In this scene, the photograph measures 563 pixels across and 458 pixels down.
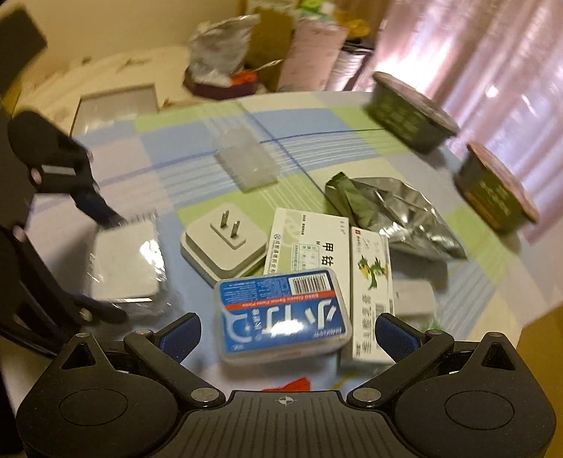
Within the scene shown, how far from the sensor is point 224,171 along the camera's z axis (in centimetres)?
28.2

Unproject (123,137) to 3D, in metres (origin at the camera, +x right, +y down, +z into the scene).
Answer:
(-0.185, -0.111, 0.274)

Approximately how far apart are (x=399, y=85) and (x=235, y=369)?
534 mm

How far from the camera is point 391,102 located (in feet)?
1.472

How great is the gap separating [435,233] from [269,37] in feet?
3.415

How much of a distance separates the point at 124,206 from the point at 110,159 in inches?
2.86

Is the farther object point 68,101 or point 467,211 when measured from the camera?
point 68,101

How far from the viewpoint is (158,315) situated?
0.558ft

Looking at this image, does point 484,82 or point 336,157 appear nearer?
point 336,157

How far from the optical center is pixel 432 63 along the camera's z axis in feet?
3.420

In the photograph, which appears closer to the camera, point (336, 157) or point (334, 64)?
point (336, 157)

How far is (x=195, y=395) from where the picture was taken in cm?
5.5

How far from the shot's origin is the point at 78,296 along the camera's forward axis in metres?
0.119

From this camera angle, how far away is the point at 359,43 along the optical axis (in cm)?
115.5

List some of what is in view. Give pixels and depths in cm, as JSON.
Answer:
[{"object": "blue tin", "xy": [282, 315], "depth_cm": 14.9}]

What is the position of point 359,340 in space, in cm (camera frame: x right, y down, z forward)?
(5.2, 7.4, 16.8)

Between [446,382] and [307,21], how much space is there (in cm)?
115.0

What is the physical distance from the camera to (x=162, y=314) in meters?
0.173
